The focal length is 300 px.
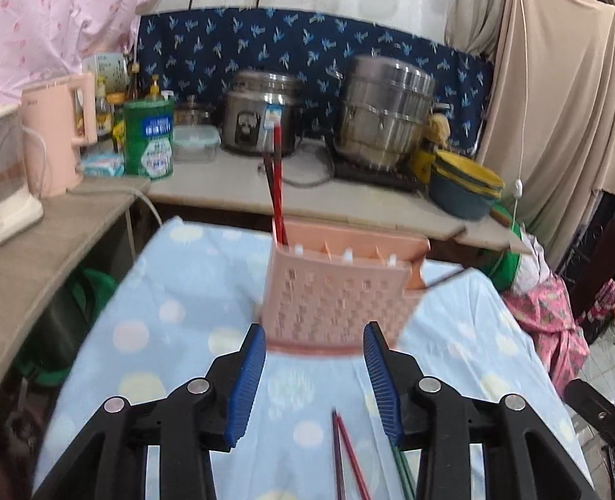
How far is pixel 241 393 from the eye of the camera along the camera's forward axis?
8.0 centimetres

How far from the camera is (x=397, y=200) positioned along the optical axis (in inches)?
30.37

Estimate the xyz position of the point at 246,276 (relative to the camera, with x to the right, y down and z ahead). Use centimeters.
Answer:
(-9.0, 3.9, 42.6)

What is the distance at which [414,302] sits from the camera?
0.319 meters

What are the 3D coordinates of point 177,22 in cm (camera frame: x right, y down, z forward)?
(-49.6, -85.9, 78.4)

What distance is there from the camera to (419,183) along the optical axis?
81.5cm

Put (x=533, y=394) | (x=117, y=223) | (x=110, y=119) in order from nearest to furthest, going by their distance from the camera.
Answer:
(x=533, y=394) < (x=117, y=223) < (x=110, y=119)

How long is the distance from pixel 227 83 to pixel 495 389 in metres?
1.198

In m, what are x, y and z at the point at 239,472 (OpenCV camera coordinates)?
(-0.062, 0.200, 0.204)

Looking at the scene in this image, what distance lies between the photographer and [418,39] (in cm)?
85.4

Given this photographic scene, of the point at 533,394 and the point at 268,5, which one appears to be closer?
the point at 533,394

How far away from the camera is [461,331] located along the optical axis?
41.3 centimetres

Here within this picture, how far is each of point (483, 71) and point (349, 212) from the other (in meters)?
0.928

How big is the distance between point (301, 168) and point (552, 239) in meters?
1.159

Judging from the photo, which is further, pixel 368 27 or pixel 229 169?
pixel 368 27

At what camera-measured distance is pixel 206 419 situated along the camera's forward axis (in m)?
0.066

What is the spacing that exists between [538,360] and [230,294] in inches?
20.87

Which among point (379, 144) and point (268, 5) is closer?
point (379, 144)

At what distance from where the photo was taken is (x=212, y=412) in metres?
0.069

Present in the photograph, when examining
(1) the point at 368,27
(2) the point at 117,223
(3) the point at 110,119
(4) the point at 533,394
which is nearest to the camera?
(4) the point at 533,394

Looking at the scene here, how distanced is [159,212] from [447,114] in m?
1.050

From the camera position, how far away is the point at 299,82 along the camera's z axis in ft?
2.582

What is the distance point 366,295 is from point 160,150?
0.559 m
